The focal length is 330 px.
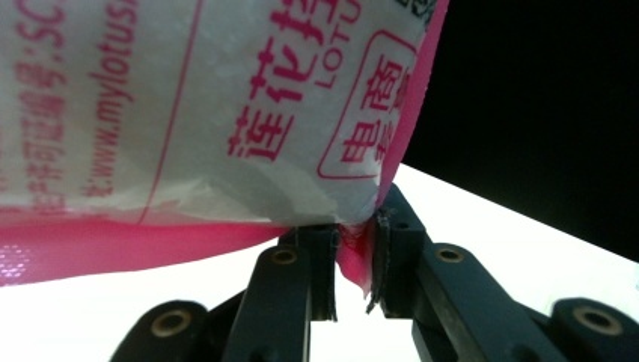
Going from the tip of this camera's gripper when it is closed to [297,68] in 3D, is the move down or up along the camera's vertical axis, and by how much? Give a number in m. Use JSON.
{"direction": "up", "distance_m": 0.024}

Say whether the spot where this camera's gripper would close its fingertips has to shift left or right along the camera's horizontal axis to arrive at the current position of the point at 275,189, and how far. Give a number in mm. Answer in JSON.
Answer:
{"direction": "left", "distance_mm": 19}

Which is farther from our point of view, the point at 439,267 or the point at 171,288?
the point at 171,288

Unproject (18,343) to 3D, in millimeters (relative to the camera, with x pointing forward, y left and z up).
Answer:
(134, 123, -67)

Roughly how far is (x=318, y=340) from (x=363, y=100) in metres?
0.131

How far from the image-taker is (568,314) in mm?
56

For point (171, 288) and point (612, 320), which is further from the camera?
point (171, 288)

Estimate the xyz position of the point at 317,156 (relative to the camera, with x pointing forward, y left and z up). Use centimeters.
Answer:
(6.3, 0.0, 0.5)

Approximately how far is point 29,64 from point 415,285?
8.0 centimetres

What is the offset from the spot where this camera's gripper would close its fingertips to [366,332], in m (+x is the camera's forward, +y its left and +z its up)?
(0.050, -0.014, -0.069)

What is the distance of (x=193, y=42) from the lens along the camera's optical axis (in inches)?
1.72

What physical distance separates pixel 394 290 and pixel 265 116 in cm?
5.2

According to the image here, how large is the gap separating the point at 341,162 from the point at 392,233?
21mm

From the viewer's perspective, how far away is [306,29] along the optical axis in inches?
1.92

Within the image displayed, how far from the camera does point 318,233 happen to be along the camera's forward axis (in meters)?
0.075

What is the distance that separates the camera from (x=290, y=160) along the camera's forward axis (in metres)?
0.061

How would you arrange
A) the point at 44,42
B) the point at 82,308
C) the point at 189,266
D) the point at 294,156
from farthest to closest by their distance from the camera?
the point at 189,266 → the point at 82,308 → the point at 294,156 → the point at 44,42

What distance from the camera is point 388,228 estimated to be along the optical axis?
0.244 ft

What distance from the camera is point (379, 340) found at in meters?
0.159

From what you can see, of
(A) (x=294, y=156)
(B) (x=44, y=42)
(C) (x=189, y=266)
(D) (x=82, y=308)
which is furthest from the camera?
(C) (x=189, y=266)

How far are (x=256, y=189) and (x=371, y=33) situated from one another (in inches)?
1.35

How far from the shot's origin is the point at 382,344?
0.157 meters

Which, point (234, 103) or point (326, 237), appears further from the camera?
point (326, 237)

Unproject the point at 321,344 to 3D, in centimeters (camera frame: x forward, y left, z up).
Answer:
(15.3, -0.2, -7.7)

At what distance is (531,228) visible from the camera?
0.887ft

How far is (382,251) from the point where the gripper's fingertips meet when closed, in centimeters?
3.7

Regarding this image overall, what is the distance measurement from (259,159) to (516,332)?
0.164 feet
